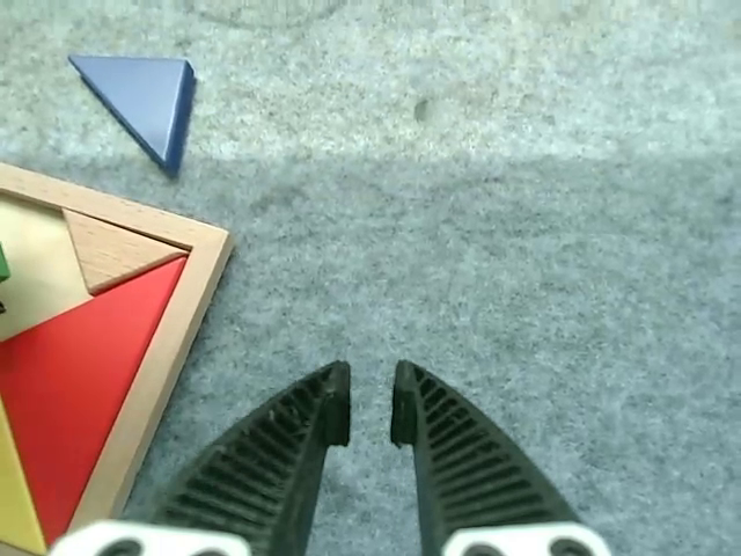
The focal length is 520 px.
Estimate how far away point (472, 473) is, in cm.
9.4
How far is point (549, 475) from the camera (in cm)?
16.4
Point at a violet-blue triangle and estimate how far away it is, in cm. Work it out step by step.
Location: (140, 94)
Edges: (118, 120), (186, 59)
Span in pixels = sqrt((186 - 118)^2 + (120 - 59)^2) = 91 px
True span: about 3.5 cm
Distance from the camera = focal length * true span / span in pixels = 520 * 3.5 / 91 = 20.0 cm
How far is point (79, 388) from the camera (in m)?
0.162
